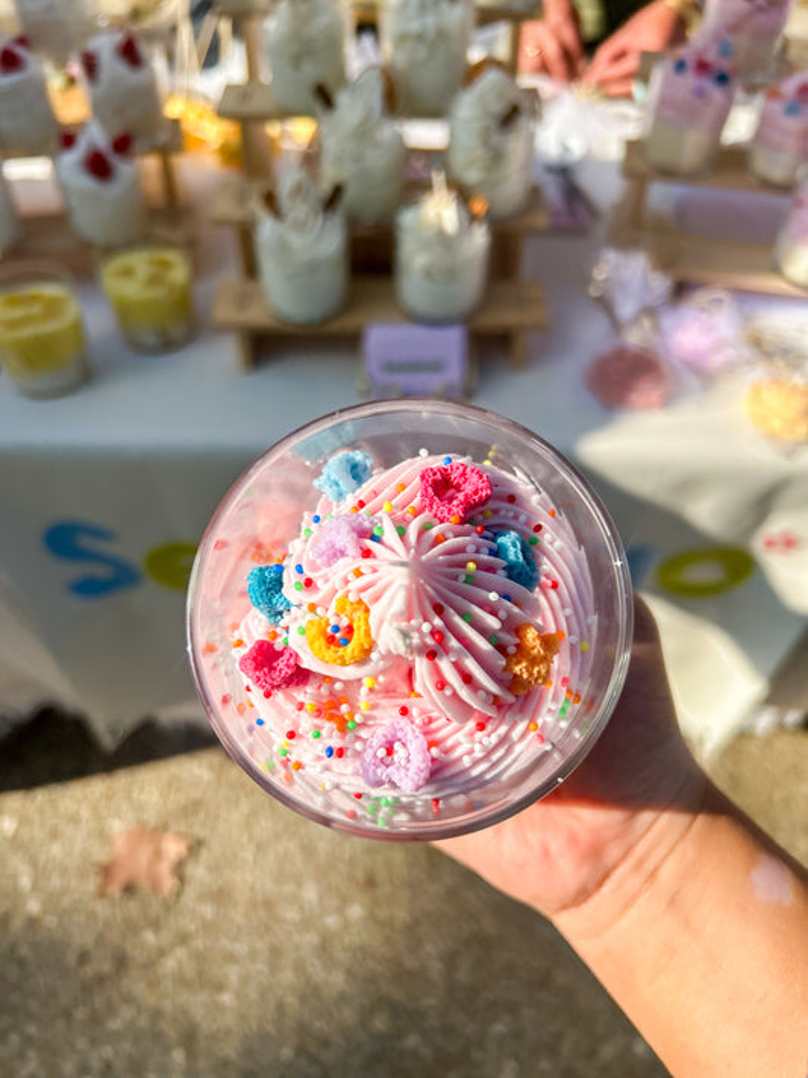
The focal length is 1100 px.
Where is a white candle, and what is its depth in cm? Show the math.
Pixel: (302, 253)
Edge pixels: (297, 170), (310, 325)
Apparent size = √((310 − 297)² + (325 − 170)²) = 156 px
True size ≈ 13.3 cm
Distance = focal length × true size ÷ apparent size = 1100 × 13.3 ÷ 156 = 93.8 cm
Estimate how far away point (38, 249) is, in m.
1.083
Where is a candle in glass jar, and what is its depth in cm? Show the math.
Pixel: (493, 141)
Edge pixels: (487, 65), (501, 217)
Apparent size = √((501 − 487)² + (217 − 65)²) = 153 px
True size ≈ 13.3 cm
Distance = focal length × true size ÷ apparent size = 1100 × 13.3 ÷ 153 = 95.6 cm
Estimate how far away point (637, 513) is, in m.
0.987
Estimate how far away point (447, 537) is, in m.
0.694
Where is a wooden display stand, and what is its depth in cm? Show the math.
Pixel: (376, 307)
Edge pixels: (212, 316), (546, 316)
Apparent size = 546 − 212 = 334 px
True size ≈ 30.4 cm
Distance = focal length × true size ÷ apparent size = 1100 × 30.4 ÷ 334 = 100.1 cm
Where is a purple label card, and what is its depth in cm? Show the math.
Pixel: (416, 361)
Edge pixels: (364, 360), (467, 363)
Apparent size = √((467 − 364)² + (363 − 360)²) = 103 px
True size ≈ 9.2 cm
Distance = focal length × true size ÷ apparent size = 1100 × 9.2 ÷ 103 = 98.3 cm
